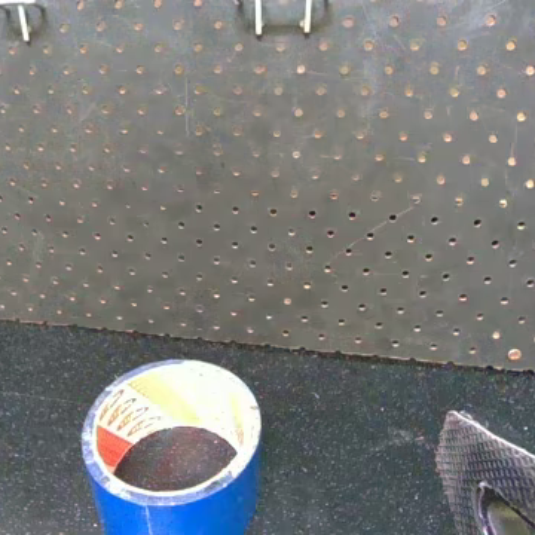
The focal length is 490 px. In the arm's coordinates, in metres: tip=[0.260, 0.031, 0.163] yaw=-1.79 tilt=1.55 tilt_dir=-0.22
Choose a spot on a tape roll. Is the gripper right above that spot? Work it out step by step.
Tape roll: at (171, 422)
Where the gripper would land: below the picture
Error right in the picture ~ -0.035 m
Error up in the picture ~ 0.144 m
Picture right, in the arm's axes = (cos(yaw), sin(yaw)) = (cos(-1.79), sin(-1.79)) = (-0.217, -0.976)
Picture up, in the arm's axes = (-sin(yaw), cos(yaw)) = (0.976, -0.217)
Move = error right * picture right + error up * picture up = -0.035 * (-0.217, -0.976) + 0.144 * (0.976, -0.217) = (0.148, 0.003) m
Goal = tip + move = (0.260, 0.031) + (0.148, 0.003) = (0.408, 0.034) m
Length of the move = sqrt(0.148**2 + 0.003**2) = 0.148 m
Lined up (within 0.02 m)? 0.148 >= 0.02, so no
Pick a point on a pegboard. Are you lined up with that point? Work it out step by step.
Pegboard: at (390, 186)
Where the gripper would land: below the picture
Error right in the picture ~ 0.103 m
Error up in the picture ~ 0.226 m
Picture right, in the arm's axes = (cos(yaw), sin(yaw)) = (cos(-1.79), sin(-1.79)) = (-0.217, -0.976)
Picture up, in the arm's axes = (-sin(yaw), cos(yaw)) = (0.976, -0.217)
Move = error right * picture right + error up * picture up = 0.103 * (-0.217, -0.976) + 0.226 * (0.976, -0.217) = (0.198, -0.150) m
Goal = tip + move = (0.260, 0.031) + (0.198, -0.150) = (0.458, -0.119) m
Length of the move = sqrt(0.198**2 + (-0.150)**2) = 0.248 m
Lined up (within 0.02 m)? 0.248 >= 0.02, so no
